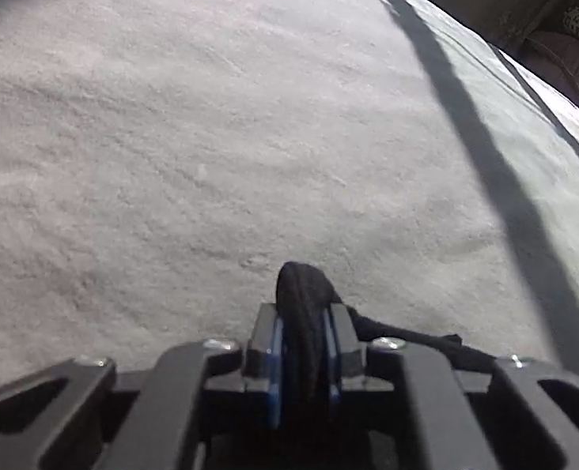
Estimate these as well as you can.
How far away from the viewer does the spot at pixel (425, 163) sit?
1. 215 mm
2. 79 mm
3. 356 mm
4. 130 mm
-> 3. 356 mm
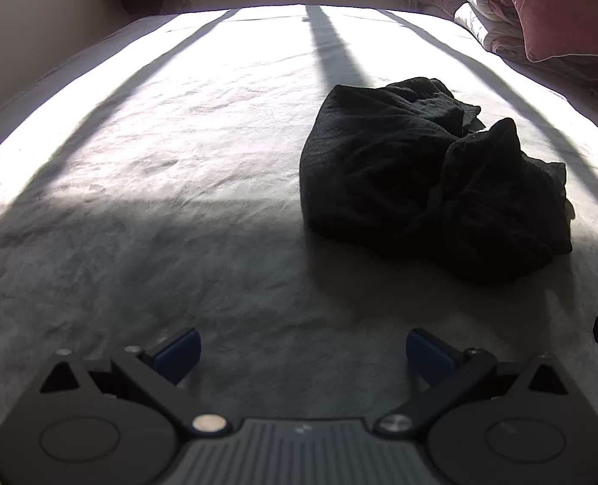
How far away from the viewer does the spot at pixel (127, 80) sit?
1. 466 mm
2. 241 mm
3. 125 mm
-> 1. 466 mm
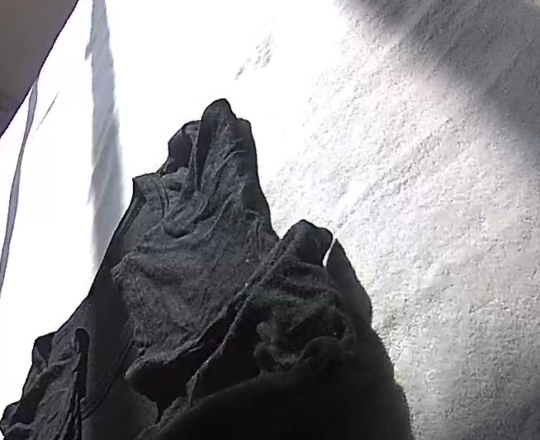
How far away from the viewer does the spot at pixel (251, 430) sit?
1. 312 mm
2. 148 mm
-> 2. 148 mm
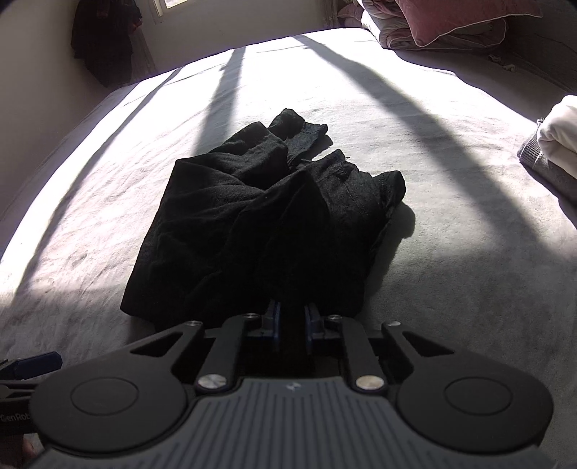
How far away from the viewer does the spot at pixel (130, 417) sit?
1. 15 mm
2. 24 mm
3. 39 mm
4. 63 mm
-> 3. 39 mm
